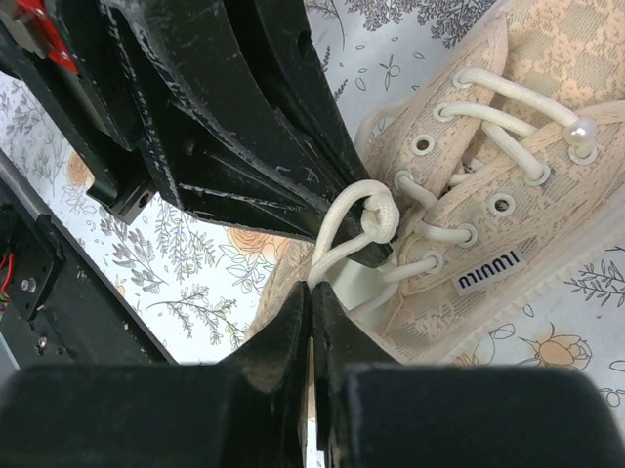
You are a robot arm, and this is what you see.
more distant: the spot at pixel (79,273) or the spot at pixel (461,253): The spot at pixel (79,273)
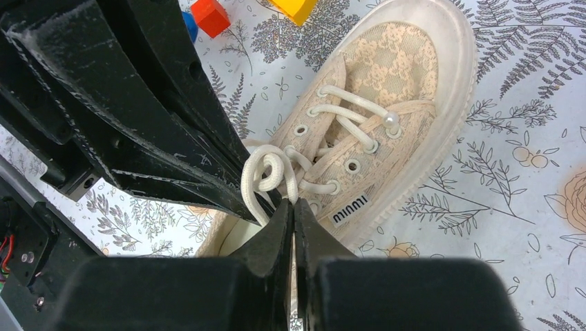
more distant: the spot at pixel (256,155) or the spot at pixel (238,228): The spot at pixel (238,228)
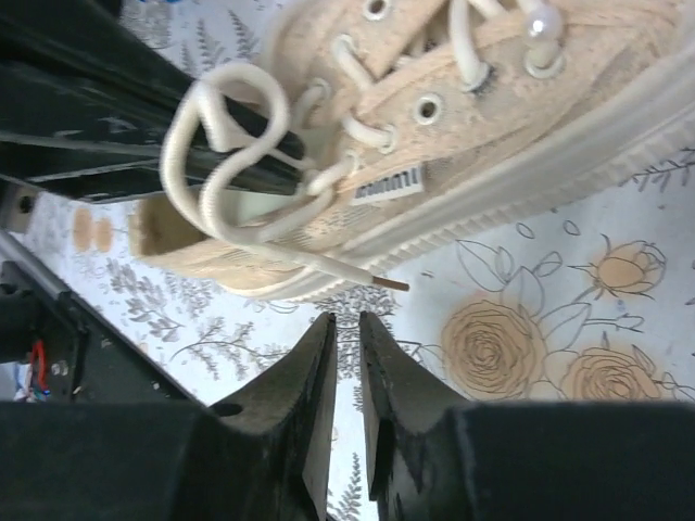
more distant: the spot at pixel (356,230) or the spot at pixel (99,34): The spot at pixel (356,230)
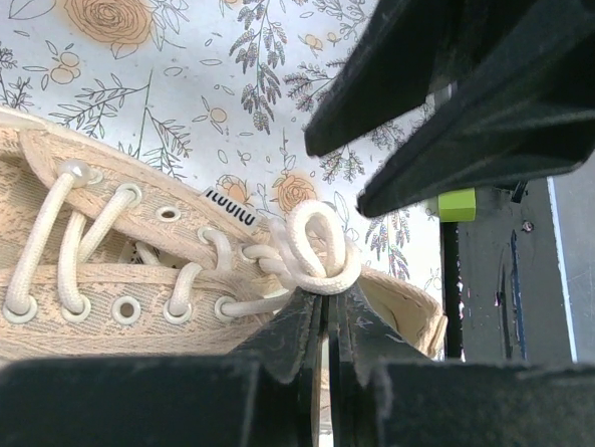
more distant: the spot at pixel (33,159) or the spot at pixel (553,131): The spot at pixel (33,159)
